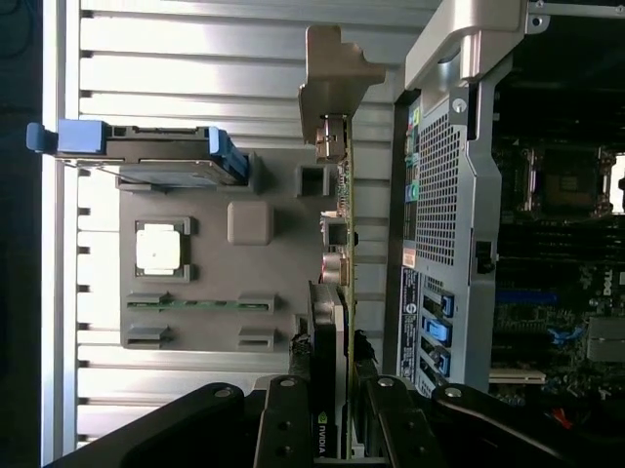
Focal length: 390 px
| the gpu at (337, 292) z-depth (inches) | 6.0 |
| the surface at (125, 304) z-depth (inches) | 14.4 |
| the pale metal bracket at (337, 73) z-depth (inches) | 4.6 |
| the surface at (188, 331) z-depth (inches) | 15.5 |
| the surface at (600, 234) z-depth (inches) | 15.1 |
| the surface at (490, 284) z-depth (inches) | 9.2 |
